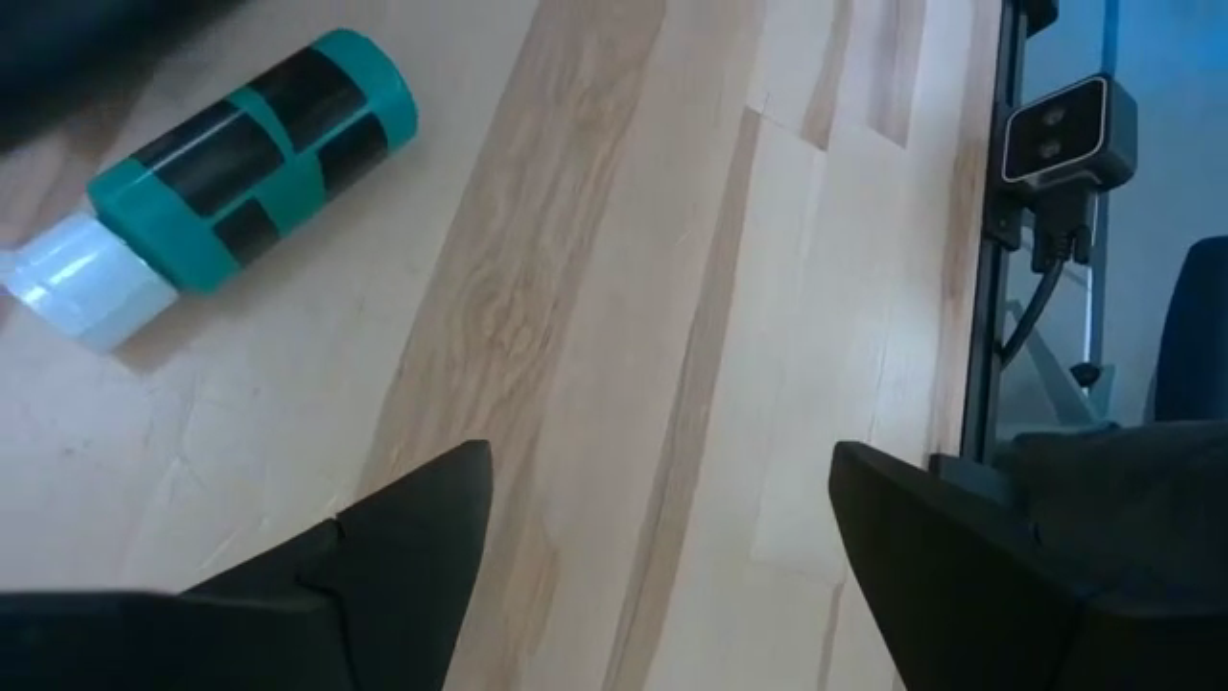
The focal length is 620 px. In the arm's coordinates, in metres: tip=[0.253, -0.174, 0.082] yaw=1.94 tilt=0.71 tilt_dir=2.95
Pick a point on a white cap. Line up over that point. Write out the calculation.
White cap: at (79, 277)
Spot straight below the gripper: (525, 479)
Gap right in the image ≈ -0.109 m
Gap up in the image ≈ 0.041 m
Image right, in the arm's axes = (cos(yaw), sin(yaw)) = (cos(1.94), sin(1.94)) = (-0.361, 0.933)
Image up, in the arm's axes = (-sin(yaw), cos(yaw)) = (-0.933, -0.361)
Move = gap right × image right + gap up × image up = -0.109 × (-0.361, 0.933) + 0.041 × (-0.933, -0.361) = (0.001, -0.116) m
New position = tip + move = (0.253, -0.174) + (0.001, -0.116) = (0.254, -0.290) m
Distance to move = √(0.001² + (-0.116)²) = 0.116 m
Lined up already (within 0.02 m)? 0.116 ≥ 0.02, so no
